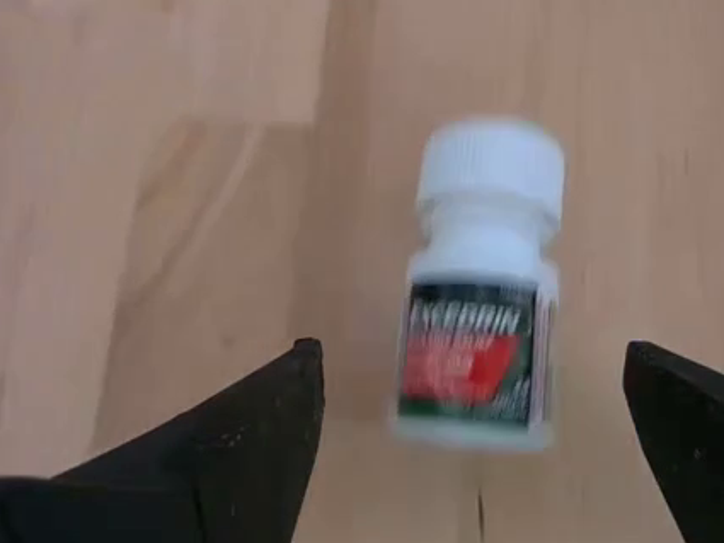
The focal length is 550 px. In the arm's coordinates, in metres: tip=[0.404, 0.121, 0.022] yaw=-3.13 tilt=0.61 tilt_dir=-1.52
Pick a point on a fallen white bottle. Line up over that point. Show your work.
Fallen white bottle: at (479, 285)
Going straight down, the gripper lands at: (484, 359)
Gap right in the image ≈ -0.001 m
Gap up in the image ≈ 0.013 m
Image right, in the arm's axes = (cos(yaw), sin(yaw)) = (cos(-3.13), sin(-3.13)) = (-1.000, -0.012)
Image up, in the arm's axes = (-sin(yaw), cos(yaw)) = (0.012, -1.000)
Move = gap right × image right + gap up × image up = -0.001 × (-1.000, -0.012) + 0.013 × (0.012, -1.000) = (0.001, -0.013) m
New position = tip + move = (0.404, 0.121) + (0.001, -0.013) = (0.405, 0.108) m
Distance to move = √(0.001² + (-0.013)²) = 0.013 m
Already lined up (within 0.02 m)? 0.013 < 0.02, so yes
